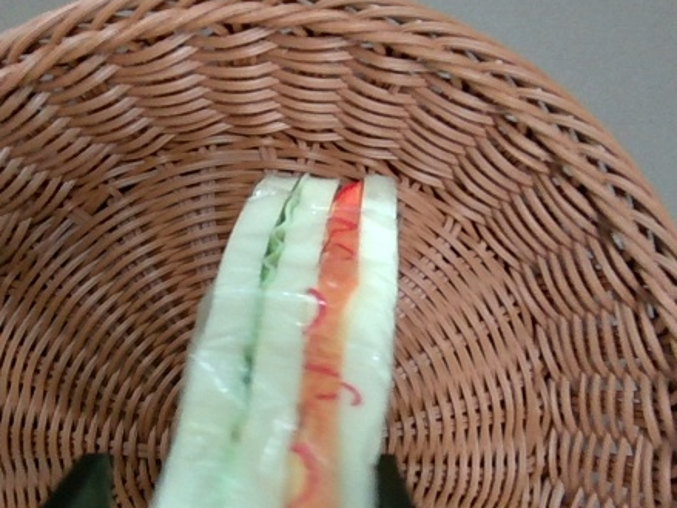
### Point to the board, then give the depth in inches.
board not visible

